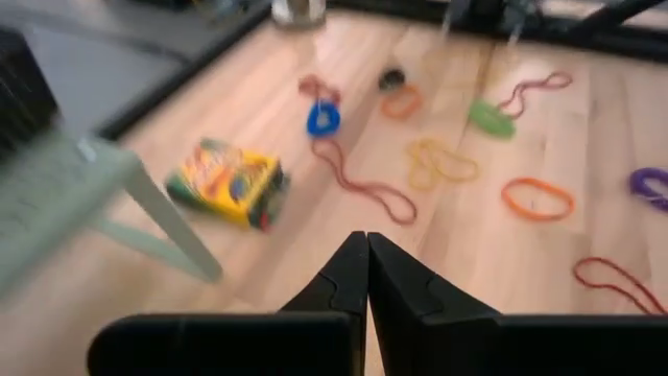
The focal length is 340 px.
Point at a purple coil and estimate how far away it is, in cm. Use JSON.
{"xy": [650, 172], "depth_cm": 35.2}
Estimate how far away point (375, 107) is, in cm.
44.5
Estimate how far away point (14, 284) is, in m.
0.147
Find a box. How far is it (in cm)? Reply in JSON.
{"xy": [231, 182], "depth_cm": 33.5}
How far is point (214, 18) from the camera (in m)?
2.456
